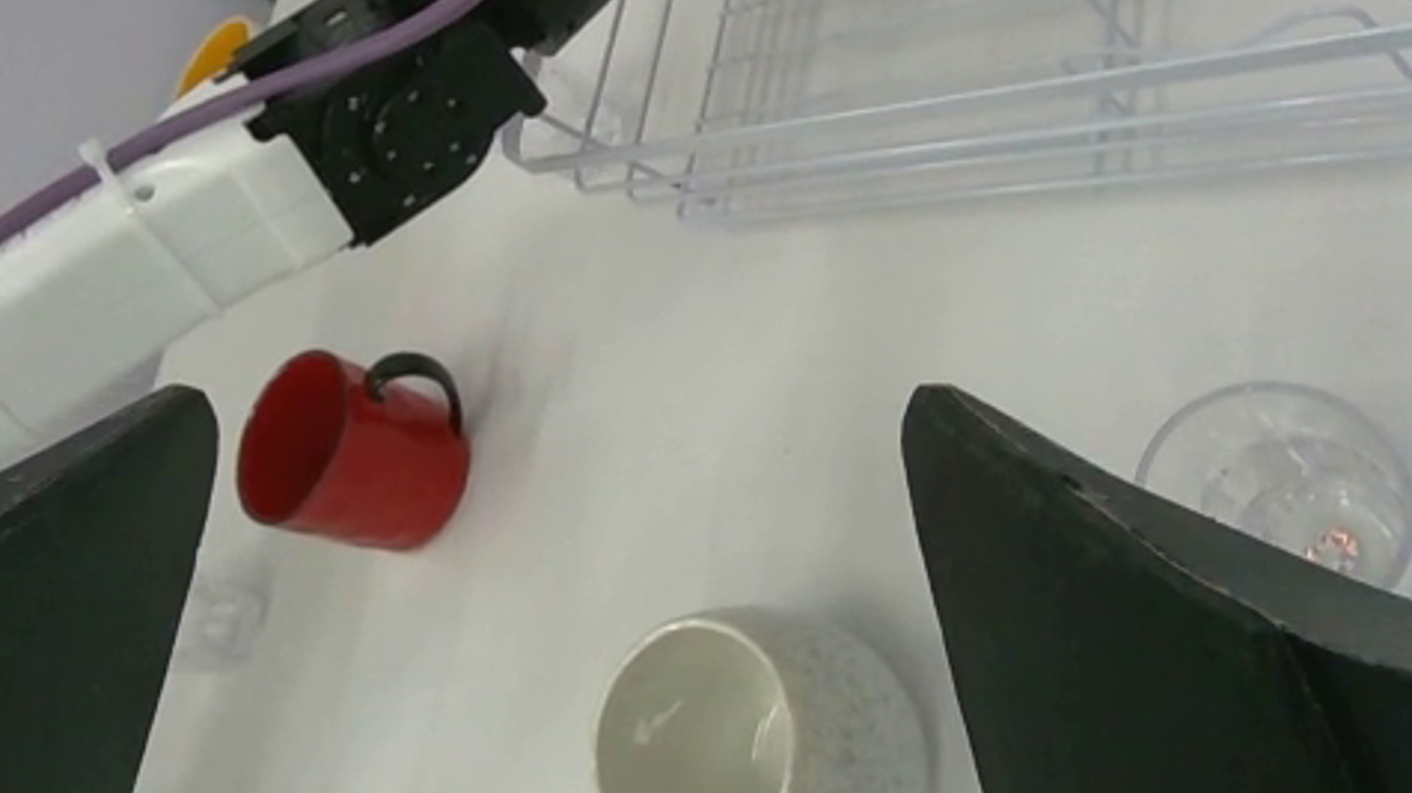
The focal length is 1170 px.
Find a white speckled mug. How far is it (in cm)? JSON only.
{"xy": [759, 741], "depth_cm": 42.0}
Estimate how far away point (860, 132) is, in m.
0.51
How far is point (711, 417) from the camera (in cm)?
50.6
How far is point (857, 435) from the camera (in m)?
0.45
